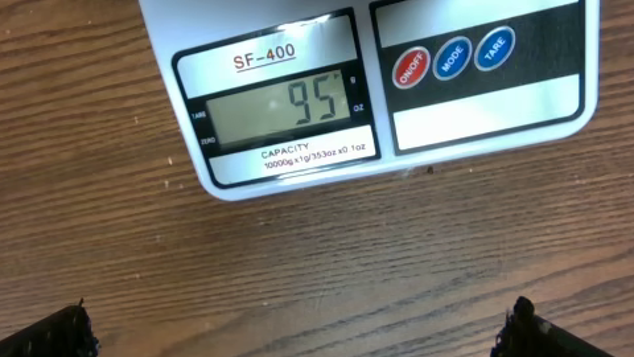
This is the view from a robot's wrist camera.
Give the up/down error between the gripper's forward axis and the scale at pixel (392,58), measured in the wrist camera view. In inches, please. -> 1.7 in up
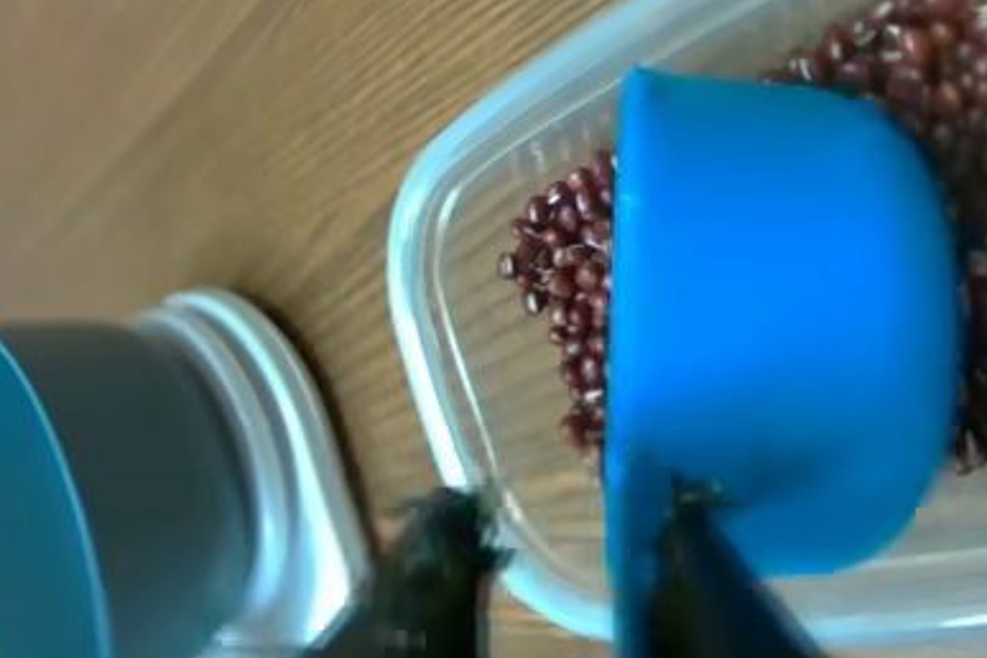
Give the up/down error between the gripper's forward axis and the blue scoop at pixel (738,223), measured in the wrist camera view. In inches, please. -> 0.9 in up
